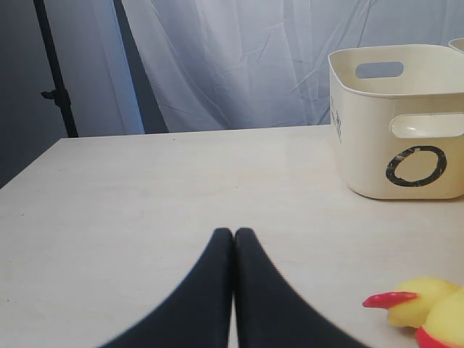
**In a straight line, how far is the rubber chicken near [428, 304] from the fingertips?**
0.215 m

